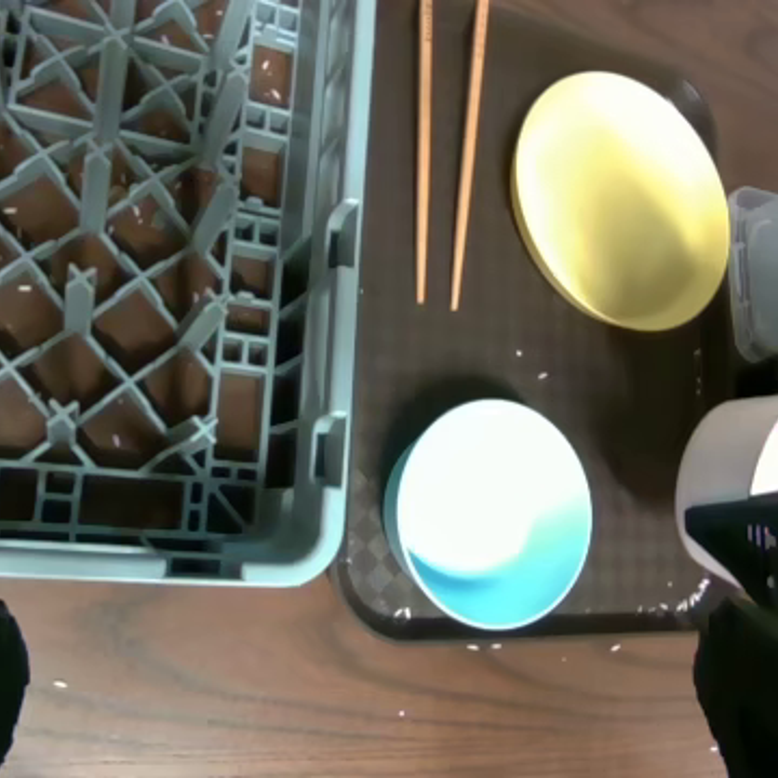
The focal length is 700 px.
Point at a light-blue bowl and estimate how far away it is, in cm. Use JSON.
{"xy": [487, 493], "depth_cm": 41.2}
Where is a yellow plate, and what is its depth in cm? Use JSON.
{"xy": [621, 215], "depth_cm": 49.1}
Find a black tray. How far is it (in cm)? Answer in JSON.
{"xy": [621, 385], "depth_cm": 47.2}
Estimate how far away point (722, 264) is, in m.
0.50
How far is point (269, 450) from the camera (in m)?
0.36
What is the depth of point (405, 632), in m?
0.39
